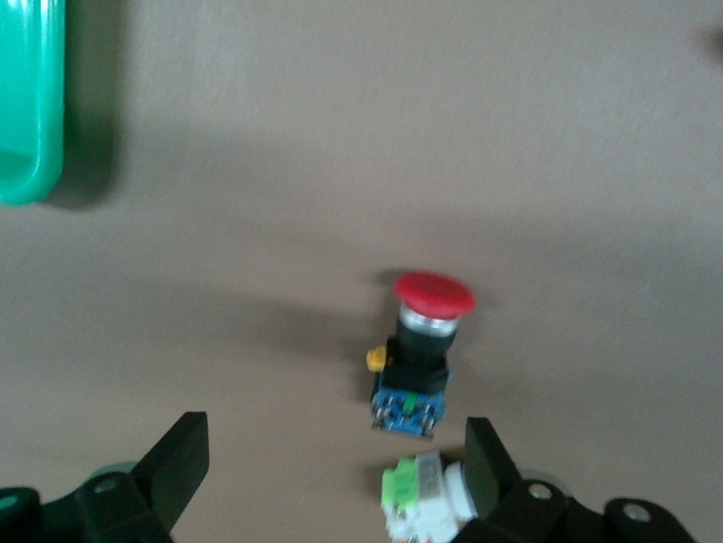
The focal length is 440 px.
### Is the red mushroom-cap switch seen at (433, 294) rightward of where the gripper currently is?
yes

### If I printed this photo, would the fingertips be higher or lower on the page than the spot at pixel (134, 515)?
higher

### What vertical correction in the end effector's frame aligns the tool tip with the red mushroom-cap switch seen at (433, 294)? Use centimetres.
5 up

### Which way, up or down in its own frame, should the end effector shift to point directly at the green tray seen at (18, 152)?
up

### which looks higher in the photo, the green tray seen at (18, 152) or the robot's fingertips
the green tray seen at (18, 152)

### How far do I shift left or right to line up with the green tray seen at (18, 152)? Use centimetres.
16 to the left

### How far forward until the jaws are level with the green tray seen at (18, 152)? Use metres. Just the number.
0.06

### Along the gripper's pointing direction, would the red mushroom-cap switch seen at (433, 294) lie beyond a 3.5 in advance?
no

